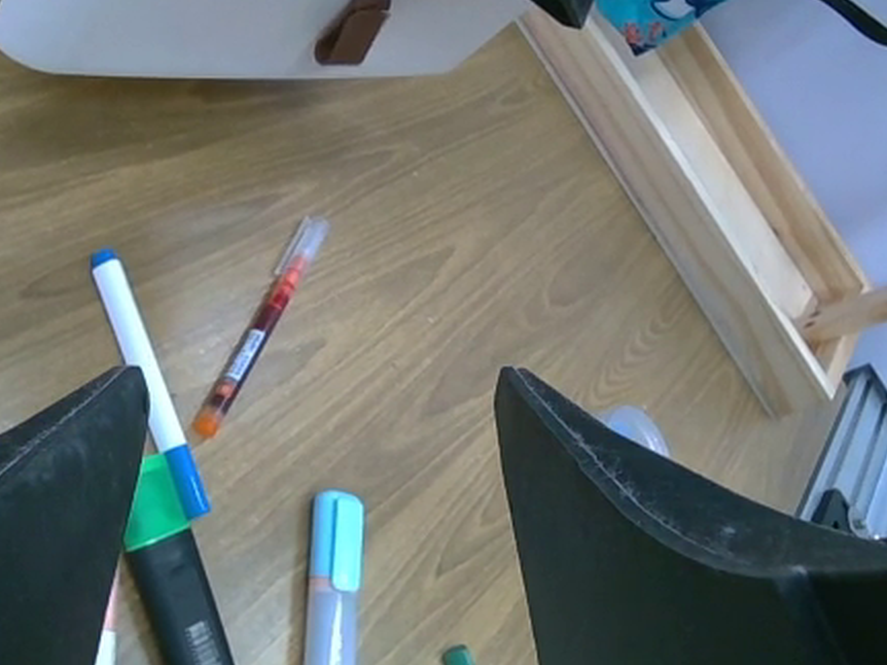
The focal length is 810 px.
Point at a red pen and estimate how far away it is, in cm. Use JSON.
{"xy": [256, 336], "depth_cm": 38.7}
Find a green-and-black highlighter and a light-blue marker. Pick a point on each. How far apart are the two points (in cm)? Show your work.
Green-and-black highlighter: pixel (180, 583), depth: about 31.2 cm
Light-blue marker: pixel (332, 624), depth: about 34.6 cm
Difference across the image: about 6.6 cm
Depth difference = 34.6 - 31.2 = 3.4 cm
Distance = sqrt(difference across the image^2 + depth difference^2) = sqrt(6.6^2 + 3.4^2) = 7.4 cm
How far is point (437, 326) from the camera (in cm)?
48.1
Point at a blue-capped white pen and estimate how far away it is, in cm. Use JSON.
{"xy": [136, 338], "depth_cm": 34.9}
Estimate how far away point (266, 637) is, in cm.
34.0
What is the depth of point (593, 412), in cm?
53.9
